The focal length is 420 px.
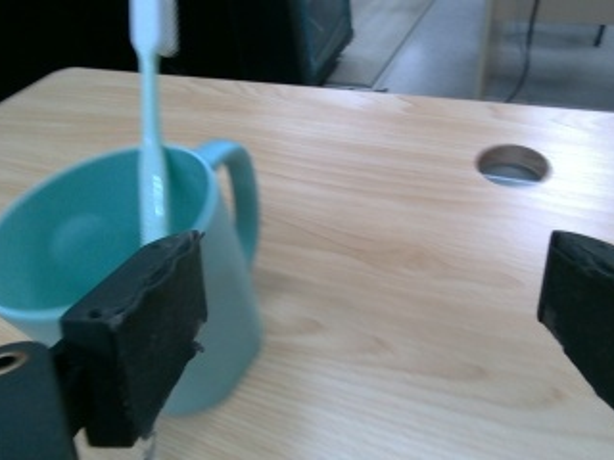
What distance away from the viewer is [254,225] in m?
0.22

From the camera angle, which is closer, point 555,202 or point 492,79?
point 555,202

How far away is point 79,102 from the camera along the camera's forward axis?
1.552ft

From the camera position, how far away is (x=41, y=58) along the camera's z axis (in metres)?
1.11

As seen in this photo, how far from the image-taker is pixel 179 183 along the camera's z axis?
191 mm

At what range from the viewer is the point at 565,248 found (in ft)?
0.26

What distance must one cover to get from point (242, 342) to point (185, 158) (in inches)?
3.50

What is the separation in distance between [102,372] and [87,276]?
153mm

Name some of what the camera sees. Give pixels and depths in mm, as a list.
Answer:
- mug (96, 259): 203 mm

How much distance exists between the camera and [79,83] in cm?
51.4

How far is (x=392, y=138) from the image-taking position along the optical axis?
1.090 ft

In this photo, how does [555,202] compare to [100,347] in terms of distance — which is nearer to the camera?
[100,347]

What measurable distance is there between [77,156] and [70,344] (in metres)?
0.38

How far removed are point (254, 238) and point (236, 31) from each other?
1.23 metres

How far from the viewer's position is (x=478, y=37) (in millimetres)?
1841

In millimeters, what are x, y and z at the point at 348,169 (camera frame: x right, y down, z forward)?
(32, -45, 312)

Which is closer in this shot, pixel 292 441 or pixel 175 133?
pixel 292 441

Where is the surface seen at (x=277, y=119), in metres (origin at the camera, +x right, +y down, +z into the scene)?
(-0.026, -0.100, 0.382)
